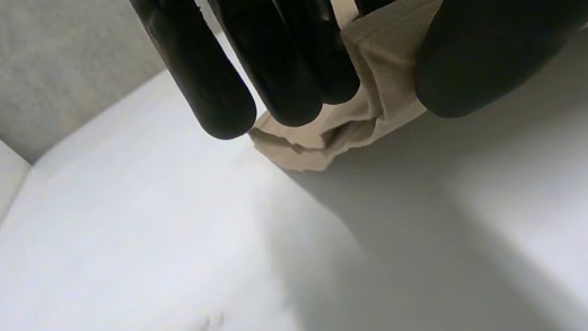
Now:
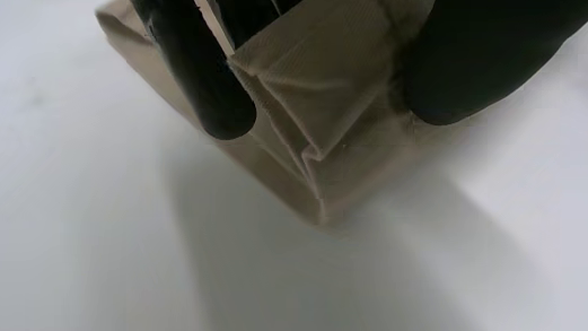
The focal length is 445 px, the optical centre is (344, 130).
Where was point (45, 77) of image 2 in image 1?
[286, 271]
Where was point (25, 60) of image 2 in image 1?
[260, 248]
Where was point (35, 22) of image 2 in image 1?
[259, 199]
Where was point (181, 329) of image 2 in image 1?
out of view
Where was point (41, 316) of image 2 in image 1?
out of view
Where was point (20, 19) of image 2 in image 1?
[244, 197]
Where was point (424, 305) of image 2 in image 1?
out of view
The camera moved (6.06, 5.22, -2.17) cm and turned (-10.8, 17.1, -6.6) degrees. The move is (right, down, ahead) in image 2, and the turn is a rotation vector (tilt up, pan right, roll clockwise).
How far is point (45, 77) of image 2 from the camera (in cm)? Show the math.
Same point in image 1: (286, 271)
Lens distortion: small
Corrected for the turn = (286, 271) rotated by (10.8, -17.1, 6.6) degrees = (134, 175)
Shift in y = 175 - 77 = 98 px
Pixels from centre = 175 - 130 = 45 px
Depth = (focal length · move down - pixels from centre · move ahead) / shift = (445 · 5.22 - 45 · (-2.17)) / 98 = (2322.9 - (-97.65)) / 98 = 2420.55 / 98 = 24.7 cm
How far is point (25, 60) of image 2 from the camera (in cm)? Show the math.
Same point in image 1: (260, 248)
Lens distortion: small
Corrected for the turn = (260, 248) rotated by (10.8, -17.1, 6.6) degrees = (105, 150)
Shift in y = 150 - 60 = 90 px
Pixels from centre = 150 - 130 = 20 px
Depth = (focal length · move down - pixels from centre · move ahead) / shift = (445 · 5.22 - 20 · (-2.17)) / 90 = (2322.9 - (-43.4)) / 90 = 2366.3 / 90 = 26.3 cm
